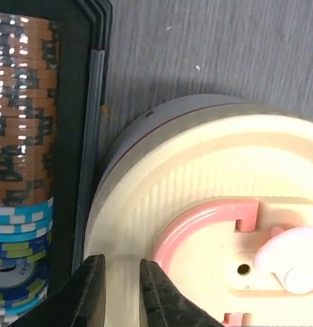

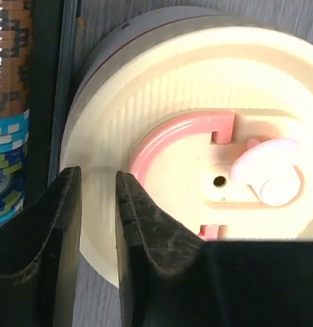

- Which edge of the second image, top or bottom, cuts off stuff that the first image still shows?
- Top.
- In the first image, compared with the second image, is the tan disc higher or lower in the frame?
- Lower.
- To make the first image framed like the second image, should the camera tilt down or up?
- Down.
